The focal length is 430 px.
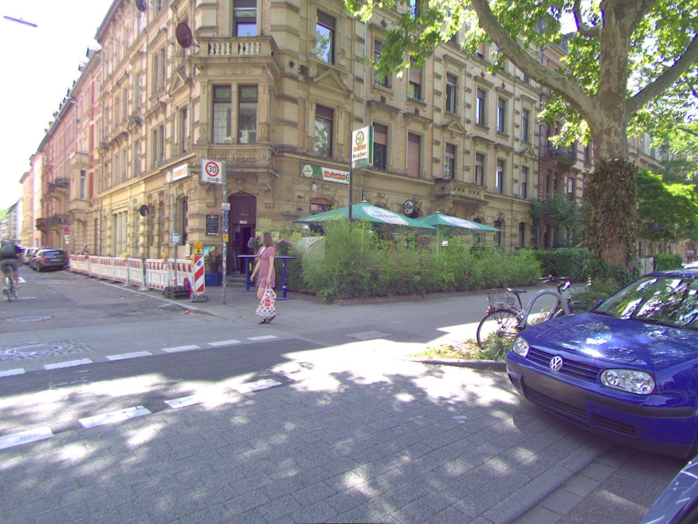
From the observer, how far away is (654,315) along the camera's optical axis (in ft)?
12.9

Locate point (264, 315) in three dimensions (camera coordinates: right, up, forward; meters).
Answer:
(-1.65, -1.01, 8.42)

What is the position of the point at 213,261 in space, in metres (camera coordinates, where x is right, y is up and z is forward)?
(-5.20, 0.00, 16.56)

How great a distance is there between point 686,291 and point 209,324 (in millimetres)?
7529

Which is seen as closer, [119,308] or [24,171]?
[119,308]

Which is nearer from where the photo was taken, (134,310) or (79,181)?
(134,310)

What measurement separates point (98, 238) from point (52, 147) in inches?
1213

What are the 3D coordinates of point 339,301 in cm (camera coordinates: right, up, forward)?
(-25, -102, 1150)

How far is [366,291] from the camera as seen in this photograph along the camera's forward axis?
12109 mm

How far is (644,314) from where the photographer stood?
163 inches

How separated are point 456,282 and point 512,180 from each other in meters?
16.6

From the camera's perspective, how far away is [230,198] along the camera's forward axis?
17.5 m

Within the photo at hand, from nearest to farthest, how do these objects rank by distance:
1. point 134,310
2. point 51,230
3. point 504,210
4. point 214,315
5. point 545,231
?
point 214,315 < point 134,310 < point 504,210 < point 545,231 < point 51,230

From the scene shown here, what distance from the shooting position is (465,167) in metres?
24.9

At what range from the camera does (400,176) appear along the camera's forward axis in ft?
68.9

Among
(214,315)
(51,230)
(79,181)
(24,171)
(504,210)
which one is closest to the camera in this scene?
(214,315)

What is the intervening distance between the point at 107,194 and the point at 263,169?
19251 millimetres

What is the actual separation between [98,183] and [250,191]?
21.8 m

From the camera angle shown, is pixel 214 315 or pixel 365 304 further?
pixel 365 304

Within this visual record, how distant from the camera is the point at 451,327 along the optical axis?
8520 millimetres

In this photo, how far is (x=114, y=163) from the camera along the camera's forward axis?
94.8 ft

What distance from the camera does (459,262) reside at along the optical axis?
48.4 ft

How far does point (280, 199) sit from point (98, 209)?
2124cm
